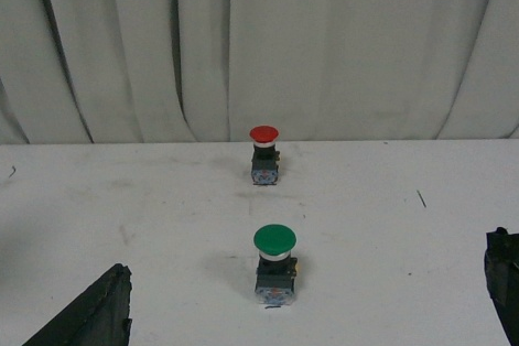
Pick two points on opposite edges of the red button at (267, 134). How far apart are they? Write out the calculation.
Physical size: about 3.6 cm
Edge pixels: (250, 134), (278, 134)
Size in the image = 278 - 250 = 28 px
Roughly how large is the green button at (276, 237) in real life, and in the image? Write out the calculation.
Physical size: about 3.4 cm
Edge pixels: (262, 252), (287, 227)
Size in the image = sqrt((287 - 262)^2 + (252 - 227)^2) = 35 px
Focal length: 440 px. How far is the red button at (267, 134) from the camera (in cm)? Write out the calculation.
Distance = focal length * physical size / size in the image = 440 * 3.6 / 28 = 56.6 cm
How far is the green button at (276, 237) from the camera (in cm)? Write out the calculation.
Distance = focal length * physical size / size in the image = 440 * 3.4 / 35 = 42.7 cm
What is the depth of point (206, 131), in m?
0.702
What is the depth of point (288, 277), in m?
0.404
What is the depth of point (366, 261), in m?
0.474
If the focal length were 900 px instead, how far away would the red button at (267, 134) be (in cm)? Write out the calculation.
Distance = focal length * physical size / size in the image = 900 * 3.6 / 28 = 115.7 cm
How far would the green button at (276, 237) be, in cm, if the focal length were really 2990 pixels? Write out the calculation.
Distance = focal length * physical size / size in the image = 2990 * 3.4 / 35 = 290.5 cm
